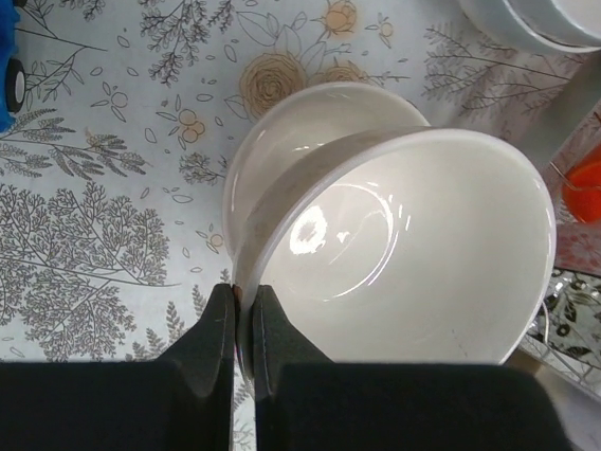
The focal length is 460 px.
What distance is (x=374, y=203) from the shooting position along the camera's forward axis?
190mm

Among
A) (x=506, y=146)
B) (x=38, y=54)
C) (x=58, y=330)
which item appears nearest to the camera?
(x=506, y=146)

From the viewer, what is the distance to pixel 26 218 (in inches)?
9.04

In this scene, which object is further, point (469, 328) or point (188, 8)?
point (188, 8)

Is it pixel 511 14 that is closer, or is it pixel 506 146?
pixel 506 146

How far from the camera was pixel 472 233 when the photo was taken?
0.592 ft

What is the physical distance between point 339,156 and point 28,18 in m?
0.185

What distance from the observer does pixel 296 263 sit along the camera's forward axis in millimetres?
192

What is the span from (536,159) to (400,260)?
0.098 meters

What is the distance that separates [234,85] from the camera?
251 mm

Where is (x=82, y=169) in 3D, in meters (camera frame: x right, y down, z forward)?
(-0.117, -0.030, 0.234)

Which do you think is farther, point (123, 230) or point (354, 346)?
point (123, 230)

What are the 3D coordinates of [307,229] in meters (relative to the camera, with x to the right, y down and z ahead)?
(0.002, 0.002, 0.190)

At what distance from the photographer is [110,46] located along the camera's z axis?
226mm

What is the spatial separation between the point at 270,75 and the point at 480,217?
142 millimetres

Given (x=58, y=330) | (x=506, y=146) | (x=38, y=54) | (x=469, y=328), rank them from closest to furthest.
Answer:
(x=506, y=146) → (x=469, y=328) → (x=38, y=54) → (x=58, y=330)

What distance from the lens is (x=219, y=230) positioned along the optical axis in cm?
26.5

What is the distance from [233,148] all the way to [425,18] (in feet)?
0.457

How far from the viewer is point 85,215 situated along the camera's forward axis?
23.9 centimetres

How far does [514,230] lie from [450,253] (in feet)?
0.090

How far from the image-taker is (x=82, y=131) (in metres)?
0.230

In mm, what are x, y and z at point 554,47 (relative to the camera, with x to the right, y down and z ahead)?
(123, -87, 234)

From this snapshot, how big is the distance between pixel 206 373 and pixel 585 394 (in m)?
0.155
